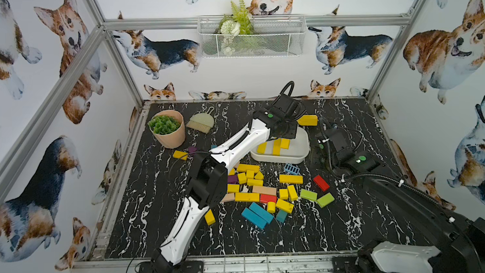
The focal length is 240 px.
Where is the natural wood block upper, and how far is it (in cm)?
(267, 190), 92.3 cm
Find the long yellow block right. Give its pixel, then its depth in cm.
(283, 179), 95.4 cm
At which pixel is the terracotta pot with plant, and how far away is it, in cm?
(168, 127), 96.9 cm
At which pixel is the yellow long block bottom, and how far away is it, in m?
(239, 197), 0.910 m
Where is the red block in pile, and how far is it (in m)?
(265, 198), 0.900 m
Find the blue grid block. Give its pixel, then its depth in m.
(292, 170), 0.970 m
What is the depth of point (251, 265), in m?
0.78
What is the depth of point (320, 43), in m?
1.05
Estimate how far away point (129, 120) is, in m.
1.19
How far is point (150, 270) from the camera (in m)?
0.76
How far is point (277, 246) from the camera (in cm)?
80.8
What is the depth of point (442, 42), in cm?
83.6
